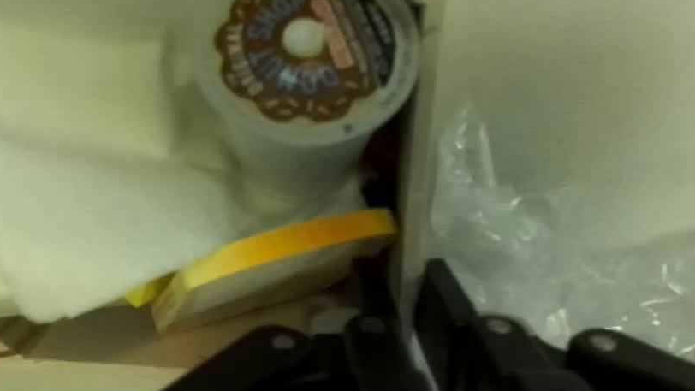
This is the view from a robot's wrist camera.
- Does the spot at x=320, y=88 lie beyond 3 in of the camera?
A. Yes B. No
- A. Yes
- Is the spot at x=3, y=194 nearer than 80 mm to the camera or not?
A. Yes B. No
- B. No
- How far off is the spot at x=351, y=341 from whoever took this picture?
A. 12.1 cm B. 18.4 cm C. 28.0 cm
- A. 12.1 cm
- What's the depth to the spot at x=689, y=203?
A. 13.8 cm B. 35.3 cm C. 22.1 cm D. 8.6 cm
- C. 22.1 cm
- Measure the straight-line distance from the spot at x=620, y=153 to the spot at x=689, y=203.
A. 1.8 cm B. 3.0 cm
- B. 3.0 cm
